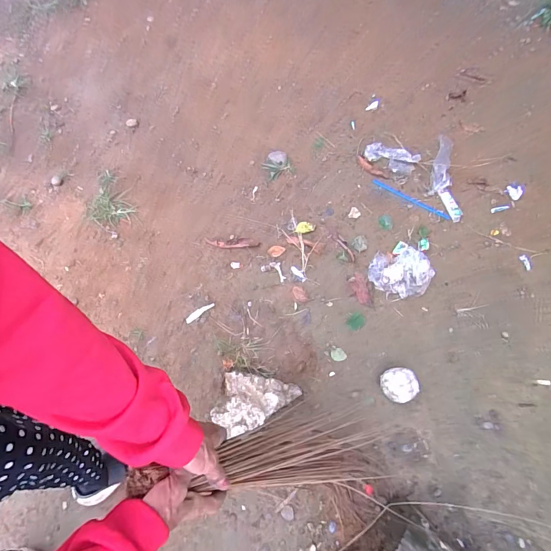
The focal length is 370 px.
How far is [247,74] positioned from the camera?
1422mm

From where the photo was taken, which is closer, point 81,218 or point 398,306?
point 398,306

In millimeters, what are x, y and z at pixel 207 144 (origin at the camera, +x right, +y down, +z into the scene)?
(-235, -456, 1272)

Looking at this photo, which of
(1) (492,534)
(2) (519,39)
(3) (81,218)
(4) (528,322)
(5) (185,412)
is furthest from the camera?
(2) (519,39)

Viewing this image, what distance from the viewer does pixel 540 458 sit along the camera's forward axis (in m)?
0.857

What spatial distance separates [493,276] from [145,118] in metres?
1.286

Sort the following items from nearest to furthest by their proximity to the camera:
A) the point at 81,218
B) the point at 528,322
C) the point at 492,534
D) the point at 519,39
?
1. the point at 492,534
2. the point at 528,322
3. the point at 81,218
4. the point at 519,39

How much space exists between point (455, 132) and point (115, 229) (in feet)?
3.860

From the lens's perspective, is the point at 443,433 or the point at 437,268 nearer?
the point at 443,433

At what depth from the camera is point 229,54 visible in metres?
1.453

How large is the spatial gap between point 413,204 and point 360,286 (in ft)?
1.113

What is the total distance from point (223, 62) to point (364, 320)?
1160 mm

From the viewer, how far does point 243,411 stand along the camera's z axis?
831 mm

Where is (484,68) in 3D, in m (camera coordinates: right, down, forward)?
(0.776, -0.772, 1.360)

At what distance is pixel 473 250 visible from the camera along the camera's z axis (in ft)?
3.545

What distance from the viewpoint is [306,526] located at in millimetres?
810

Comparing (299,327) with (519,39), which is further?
(519,39)

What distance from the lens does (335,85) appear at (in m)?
1.377

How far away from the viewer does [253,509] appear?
32.57 inches

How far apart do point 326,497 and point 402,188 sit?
35.53 inches

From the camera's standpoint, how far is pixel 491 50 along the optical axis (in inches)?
54.95

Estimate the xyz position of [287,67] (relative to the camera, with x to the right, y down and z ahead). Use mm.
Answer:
(48, -814, 1429)

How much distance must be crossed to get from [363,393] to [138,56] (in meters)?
1.530
